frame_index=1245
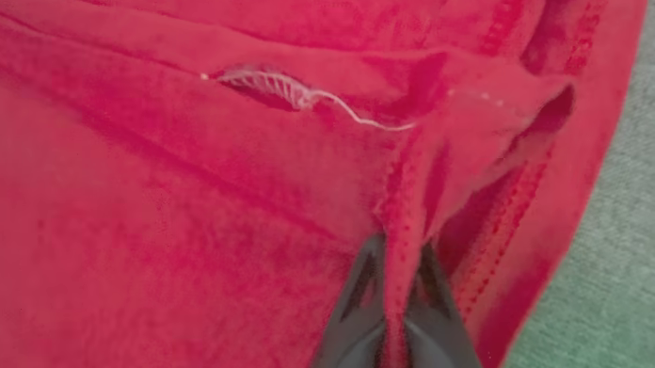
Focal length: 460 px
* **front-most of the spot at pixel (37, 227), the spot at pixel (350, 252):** The spot at pixel (350, 252).
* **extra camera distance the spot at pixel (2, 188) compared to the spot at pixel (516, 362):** 3.5 cm.
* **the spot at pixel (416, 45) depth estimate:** 10.8 cm.
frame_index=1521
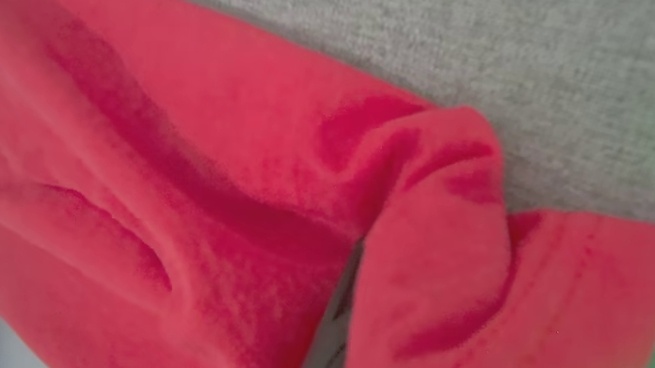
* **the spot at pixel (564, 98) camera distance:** 6.9 cm.
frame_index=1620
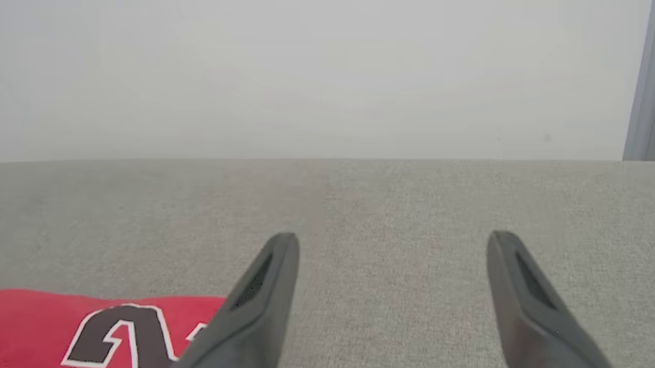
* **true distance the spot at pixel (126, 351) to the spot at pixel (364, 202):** 22.1 cm.
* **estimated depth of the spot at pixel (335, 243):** 36.6 cm.
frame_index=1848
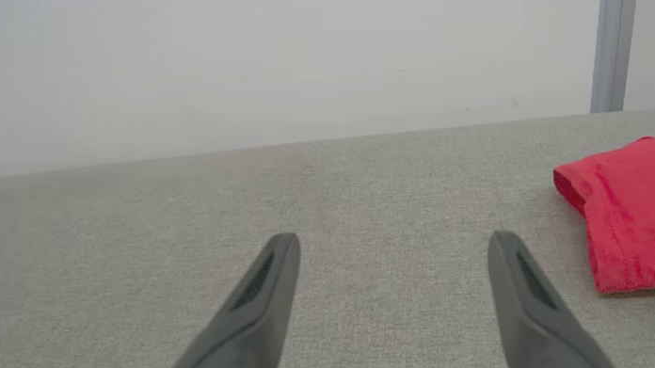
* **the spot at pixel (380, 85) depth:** 62.6 cm.
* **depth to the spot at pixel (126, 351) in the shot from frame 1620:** 24.6 cm.
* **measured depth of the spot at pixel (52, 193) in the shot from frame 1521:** 13.9 cm.
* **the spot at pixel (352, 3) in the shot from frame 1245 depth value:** 11.4 cm.
